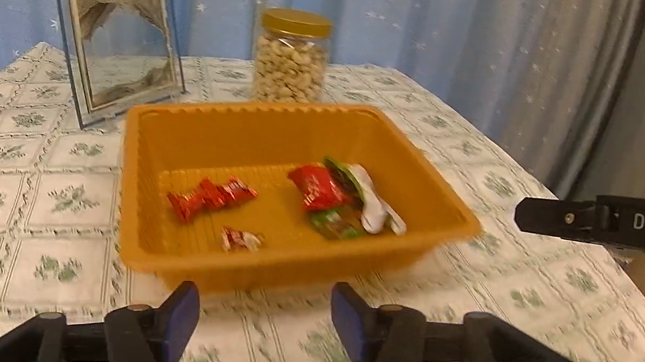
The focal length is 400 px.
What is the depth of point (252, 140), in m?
0.416
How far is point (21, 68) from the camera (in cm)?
58.3
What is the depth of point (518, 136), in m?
1.191
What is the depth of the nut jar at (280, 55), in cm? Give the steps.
Actual size ≈ 9.6 cm
Endpoints: (255, 52), (327, 61)
Size in the image = √((327 − 255)² + (61 − 52)²) = 73 px
Distance from the camera = focal length × actual size / size in the image = 400 × 9.6 / 73 = 52.6 cm
